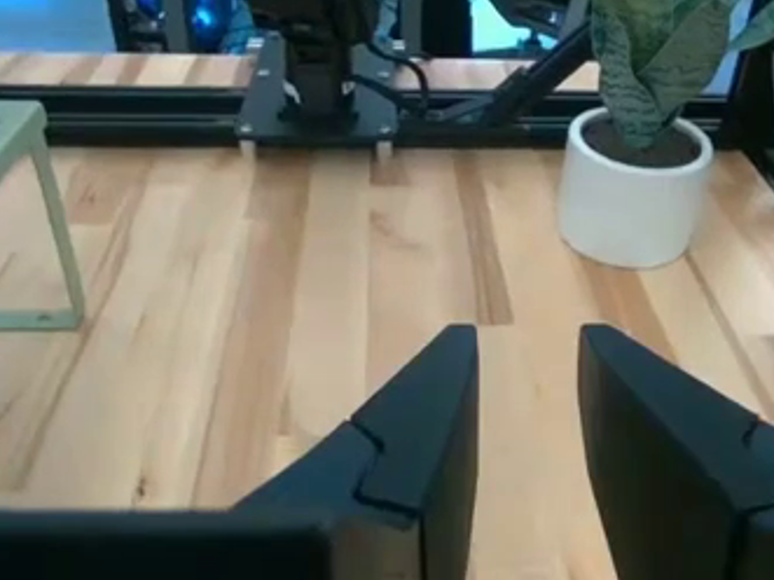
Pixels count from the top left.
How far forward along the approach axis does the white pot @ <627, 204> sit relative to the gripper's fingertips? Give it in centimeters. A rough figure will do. 36 cm.
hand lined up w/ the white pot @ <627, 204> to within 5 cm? No.
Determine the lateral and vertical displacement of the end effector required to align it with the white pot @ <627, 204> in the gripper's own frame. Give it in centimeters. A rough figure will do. Right: 9 cm, then down: 9 cm.
